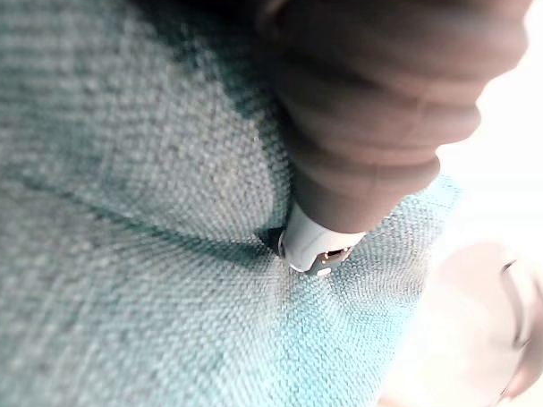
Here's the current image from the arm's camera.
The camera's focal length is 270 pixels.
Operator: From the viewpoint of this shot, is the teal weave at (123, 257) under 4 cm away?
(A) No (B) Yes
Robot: (A) No
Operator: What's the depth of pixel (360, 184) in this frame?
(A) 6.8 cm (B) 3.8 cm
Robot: (A) 6.8 cm
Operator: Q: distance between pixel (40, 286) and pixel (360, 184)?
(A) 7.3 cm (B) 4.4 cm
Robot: (A) 7.3 cm
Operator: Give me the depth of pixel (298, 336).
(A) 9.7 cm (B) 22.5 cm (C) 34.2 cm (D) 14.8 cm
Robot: (A) 9.7 cm
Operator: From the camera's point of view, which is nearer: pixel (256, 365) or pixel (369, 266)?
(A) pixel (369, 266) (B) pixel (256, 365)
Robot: (B) pixel (256, 365)
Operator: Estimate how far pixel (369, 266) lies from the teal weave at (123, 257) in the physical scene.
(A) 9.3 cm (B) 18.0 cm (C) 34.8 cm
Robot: (A) 9.3 cm
